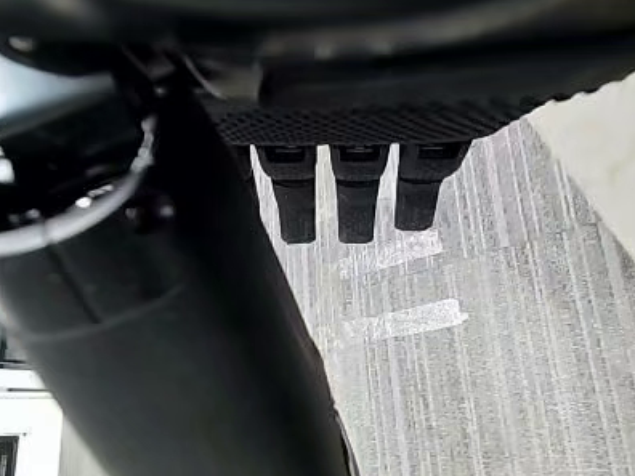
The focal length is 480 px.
What distance separates point [409, 345] from the camera?
Answer:
0.708m
How far does the camera sit from point [363, 218]?
Answer:
0.179m
nearer the camera? point [380, 454] or point [547, 407]
Answer:
point [547, 407]
